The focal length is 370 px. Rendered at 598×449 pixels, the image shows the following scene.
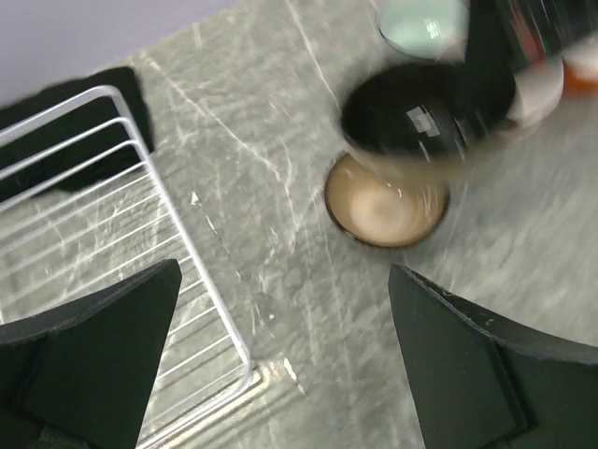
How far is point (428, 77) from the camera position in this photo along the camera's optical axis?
0.270m

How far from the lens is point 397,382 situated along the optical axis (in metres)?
0.315

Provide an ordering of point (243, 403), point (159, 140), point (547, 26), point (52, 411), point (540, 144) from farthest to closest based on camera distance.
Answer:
point (159, 140) → point (540, 144) → point (243, 403) → point (547, 26) → point (52, 411)

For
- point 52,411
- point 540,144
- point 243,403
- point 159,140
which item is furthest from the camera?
point 159,140

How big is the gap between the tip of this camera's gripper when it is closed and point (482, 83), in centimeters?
18.6

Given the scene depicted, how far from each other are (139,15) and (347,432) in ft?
1.878

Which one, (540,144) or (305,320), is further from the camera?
(540,144)

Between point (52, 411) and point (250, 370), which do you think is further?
point (250, 370)

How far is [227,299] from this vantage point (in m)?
0.362

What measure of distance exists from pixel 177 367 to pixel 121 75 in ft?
1.298

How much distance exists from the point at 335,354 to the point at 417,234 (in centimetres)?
13.0

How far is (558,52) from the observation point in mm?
178

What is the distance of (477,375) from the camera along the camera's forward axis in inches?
3.00

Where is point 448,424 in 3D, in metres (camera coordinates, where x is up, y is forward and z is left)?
(-0.049, 0.090, -0.038)

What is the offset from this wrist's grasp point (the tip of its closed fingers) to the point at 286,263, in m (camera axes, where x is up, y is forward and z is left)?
(-0.019, 0.223, 0.005)

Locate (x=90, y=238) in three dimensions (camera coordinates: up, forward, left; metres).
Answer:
(-0.013, 0.409, 0.234)

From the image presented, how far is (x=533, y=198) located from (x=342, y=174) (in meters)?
0.202

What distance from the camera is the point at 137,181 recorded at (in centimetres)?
43.5

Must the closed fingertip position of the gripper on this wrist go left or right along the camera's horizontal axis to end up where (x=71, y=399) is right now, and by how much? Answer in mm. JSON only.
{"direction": "left", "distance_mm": 44}

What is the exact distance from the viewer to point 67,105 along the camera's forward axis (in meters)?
0.341

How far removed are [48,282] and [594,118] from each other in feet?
2.065

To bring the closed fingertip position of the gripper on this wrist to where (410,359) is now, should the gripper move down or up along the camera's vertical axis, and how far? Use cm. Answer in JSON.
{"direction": "down", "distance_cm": 2.6}

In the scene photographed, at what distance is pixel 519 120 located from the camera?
221 mm

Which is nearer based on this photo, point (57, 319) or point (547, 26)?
point (57, 319)

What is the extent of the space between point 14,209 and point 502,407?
0.534 metres

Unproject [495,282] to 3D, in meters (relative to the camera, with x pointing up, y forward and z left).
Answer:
(-0.053, 0.341, -0.186)

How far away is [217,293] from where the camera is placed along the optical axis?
1.186ft
